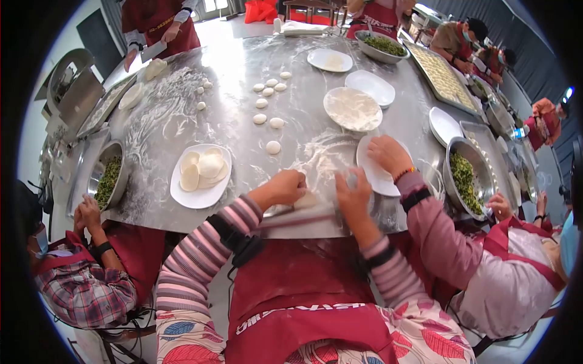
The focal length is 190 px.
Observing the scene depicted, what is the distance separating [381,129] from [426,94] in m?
0.436

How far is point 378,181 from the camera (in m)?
0.450

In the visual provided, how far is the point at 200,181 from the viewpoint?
0.431m

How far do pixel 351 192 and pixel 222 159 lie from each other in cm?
33.2

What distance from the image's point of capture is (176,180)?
432mm

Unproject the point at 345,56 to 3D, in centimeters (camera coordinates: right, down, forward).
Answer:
(19.4, -54.9, 65.6)

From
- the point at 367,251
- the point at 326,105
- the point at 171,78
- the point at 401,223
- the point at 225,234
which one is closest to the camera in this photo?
the point at 225,234

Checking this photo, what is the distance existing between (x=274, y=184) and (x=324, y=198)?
15.0 centimetres

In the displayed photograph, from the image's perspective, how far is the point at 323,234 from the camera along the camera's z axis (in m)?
0.486

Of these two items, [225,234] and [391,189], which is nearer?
[225,234]

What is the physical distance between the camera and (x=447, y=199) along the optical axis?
0.470 meters

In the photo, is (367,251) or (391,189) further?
(391,189)

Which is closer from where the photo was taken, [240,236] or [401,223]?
[240,236]

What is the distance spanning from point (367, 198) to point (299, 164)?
0.204 metres

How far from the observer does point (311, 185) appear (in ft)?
1.489

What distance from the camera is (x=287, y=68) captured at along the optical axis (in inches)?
25.13

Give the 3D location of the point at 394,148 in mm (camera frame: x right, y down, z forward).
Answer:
(220, -83, 396)

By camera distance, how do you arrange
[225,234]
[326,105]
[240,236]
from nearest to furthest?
[225,234] < [240,236] < [326,105]

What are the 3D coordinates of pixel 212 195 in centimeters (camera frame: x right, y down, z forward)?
(-22.0, 2.9, 42.8)

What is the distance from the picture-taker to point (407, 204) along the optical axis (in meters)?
0.337

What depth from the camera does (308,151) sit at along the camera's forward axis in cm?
48.8

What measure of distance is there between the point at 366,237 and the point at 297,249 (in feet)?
0.691

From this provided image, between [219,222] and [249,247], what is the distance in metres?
0.073
